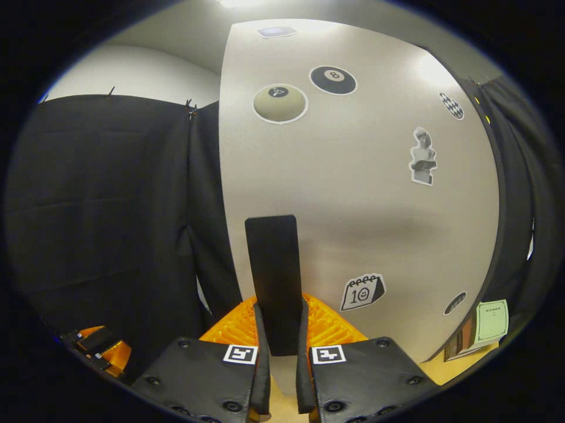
From the camera's viewpoint, is the point at (408, 246) closer in than the point at (265, 292)?
Nope

How far off is the point at (299, 198) from whoever took this picture in inches? Leave out the unit.
5.4

what is distance of the point at (346, 141) to the camera
(in inches) Leave out the unit.
5.2

Tell me the distance from the camera to the point at (275, 81). (in inches) Leave out the unit.
5.4

what depth is the point at (349, 160) at
(in inches) Leave out the unit.
5.2

How far does the camera sit from the point at (387, 173) in inches? Leave out the unit.
5.2

Q: distance between the point at (408, 246) and the point at (387, 173) in inches? Leave out the unit.
2.9

